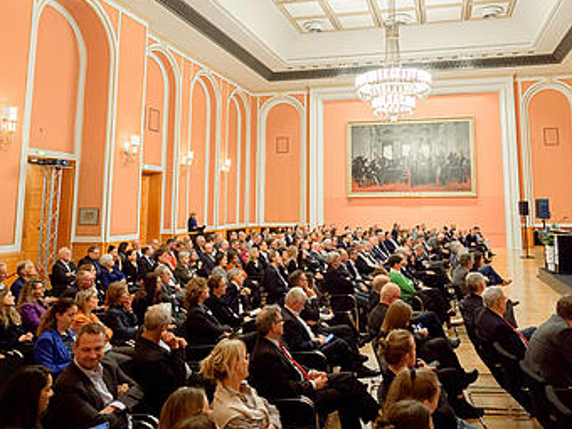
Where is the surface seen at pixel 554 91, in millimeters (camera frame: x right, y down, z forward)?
(8303, -3780, 14105)

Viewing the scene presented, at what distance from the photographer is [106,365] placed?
313 cm

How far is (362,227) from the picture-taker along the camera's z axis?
16015 mm

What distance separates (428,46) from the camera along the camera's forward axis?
1361cm

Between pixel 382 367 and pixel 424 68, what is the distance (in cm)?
1262

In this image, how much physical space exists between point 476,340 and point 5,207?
21.5 feet

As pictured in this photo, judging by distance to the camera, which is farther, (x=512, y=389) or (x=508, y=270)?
(x=508, y=270)

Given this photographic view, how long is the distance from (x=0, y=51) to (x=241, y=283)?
15.5 ft

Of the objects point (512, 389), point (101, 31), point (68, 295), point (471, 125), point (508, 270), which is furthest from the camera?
point (471, 125)

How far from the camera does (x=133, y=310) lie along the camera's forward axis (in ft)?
17.6

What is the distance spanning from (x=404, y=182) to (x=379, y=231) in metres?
3.41

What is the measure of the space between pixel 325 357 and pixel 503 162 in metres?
12.8

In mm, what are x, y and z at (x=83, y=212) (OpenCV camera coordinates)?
(-3583, -69, 9301)

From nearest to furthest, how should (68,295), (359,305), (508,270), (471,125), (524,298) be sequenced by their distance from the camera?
(68,295), (359,305), (524,298), (508,270), (471,125)

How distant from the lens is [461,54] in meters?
13.3

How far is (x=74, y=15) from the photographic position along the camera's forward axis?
8977 mm

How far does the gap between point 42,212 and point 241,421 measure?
778 centimetres

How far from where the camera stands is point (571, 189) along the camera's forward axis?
14.1 m

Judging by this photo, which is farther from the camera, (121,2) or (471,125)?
(471,125)

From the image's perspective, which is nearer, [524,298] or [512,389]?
[512,389]

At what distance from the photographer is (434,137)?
15.4 meters

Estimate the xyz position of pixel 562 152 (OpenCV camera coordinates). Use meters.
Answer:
(8.50, -1.90, 14.11)

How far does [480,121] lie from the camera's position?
15.1 m
